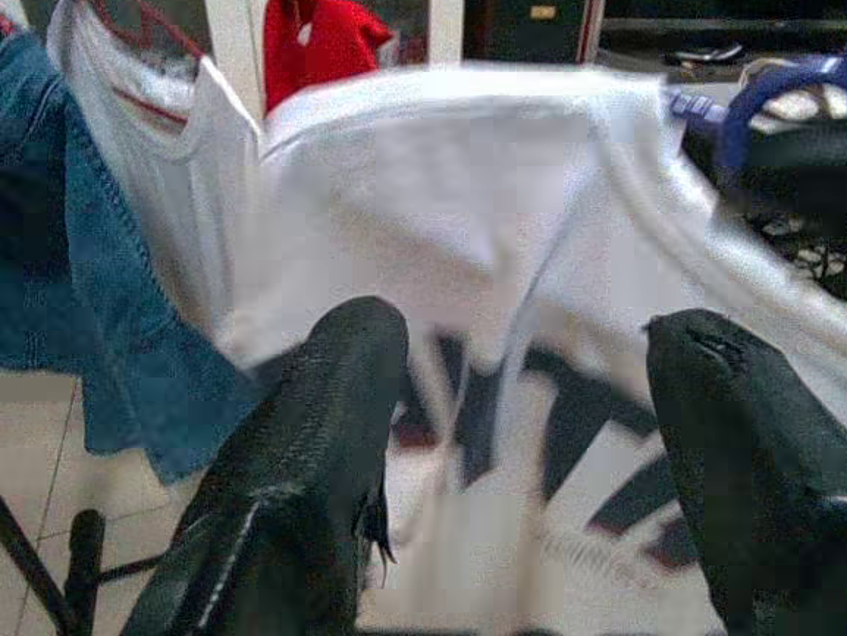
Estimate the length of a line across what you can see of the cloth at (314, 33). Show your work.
Physical size ≈ 10.3 cm
Edges: (264, 53), (371, 11)
Size in pixels = √((371 - 264)² + (53 - 11)²) = 115 px
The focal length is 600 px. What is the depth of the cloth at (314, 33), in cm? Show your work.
Depth = focal length · physical size / size in pixels = 600 · 10.3 / 115 = 53.7 cm
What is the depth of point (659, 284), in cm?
19.3
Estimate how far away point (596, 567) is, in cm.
31.0
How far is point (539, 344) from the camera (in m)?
0.236
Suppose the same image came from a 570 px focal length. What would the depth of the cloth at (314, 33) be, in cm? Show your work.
Depth = focal length · physical size / size in pixels = 570 · 10.3 / 115 = 51.1 cm
